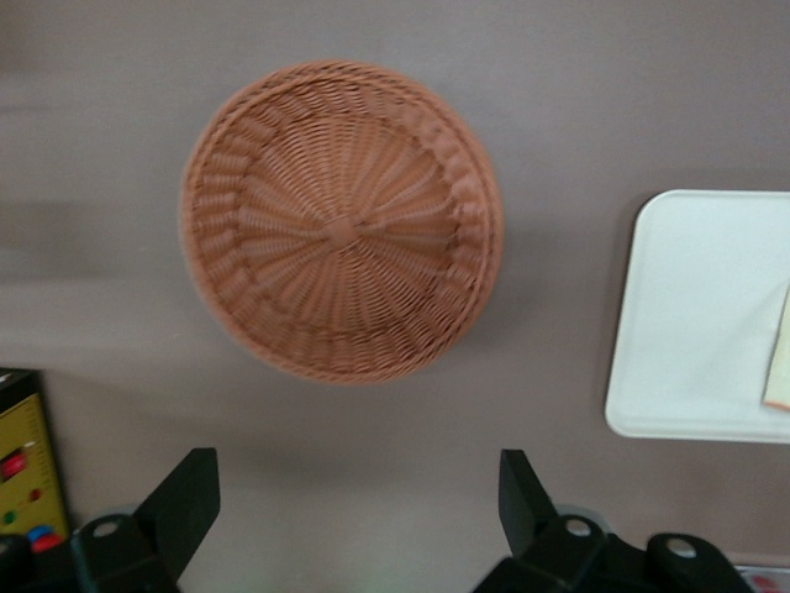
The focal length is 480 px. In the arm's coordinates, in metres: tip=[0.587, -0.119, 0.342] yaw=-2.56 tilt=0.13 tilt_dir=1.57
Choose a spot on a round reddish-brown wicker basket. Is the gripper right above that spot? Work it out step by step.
Round reddish-brown wicker basket: at (342, 222)
Where the gripper would land: (407, 265)
Offset right in the image ≈ -0.064 m
Offset up in the image ≈ 0.043 m
Image right, in the arm's axes = (cos(yaw), sin(yaw)) = (cos(-2.56), sin(-2.56)) = (-0.836, -0.549)
Image up, in the arm's axes = (-sin(yaw), cos(yaw)) = (0.549, -0.836)
Move = offset right * image right + offset up * image up = -0.064 * (-0.836, -0.549) + 0.043 * (0.549, -0.836) = (0.077, -0.001) m
New position = tip + move = (0.587, -0.119) + (0.077, -0.001) = (0.664, -0.120) m
Length of the move = sqrt(0.077^2 + (-0.001)^2) = 0.077 m
Lined up (within 0.02 m)? 0.077 >= 0.02, so no
